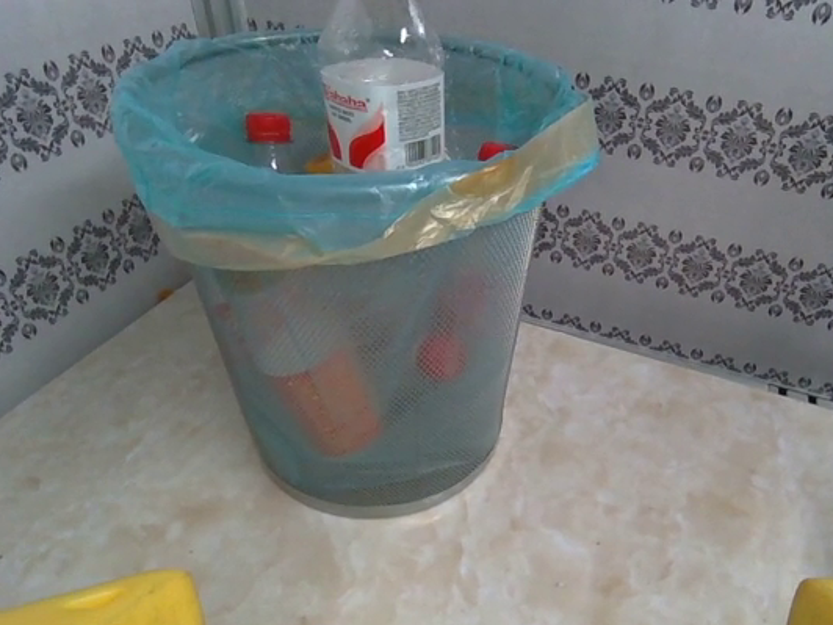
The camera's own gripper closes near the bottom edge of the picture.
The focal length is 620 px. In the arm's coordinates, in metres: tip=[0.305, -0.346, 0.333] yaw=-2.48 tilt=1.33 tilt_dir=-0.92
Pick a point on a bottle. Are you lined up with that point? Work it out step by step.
Bottle: at (379, 54)
Where the gripper would land if it went straight down: below the picture
Gap right in the picture: about -0.061 m
Gap up in the picture: about 0.292 m
Picture right, in the arm's axes = (cos(yaw), sin(yaw)) = (cos(-2.48), sin(-2.48)) = (-0.789, -0.614)
Picture up, in the arm's axes = (-sin(yaw), cos(yaw)) = (0.614, -0.789)
Move = gap right * picture right + gap up * picture up = -0.061 * (-0.789, -0.614) + 0.292 * (0.614, -0.789) = (0.227, -0.193) m
Goal = tip + move = (0.305, -0.346) + (0.227, -0.193) = (0.532, -0.539) m
Length of the move = sqrt(0.227^2 + (-0.193)^2) = 0.298 m
Lined up (within 0.02 m)? 0.298 >= 0.02, so no
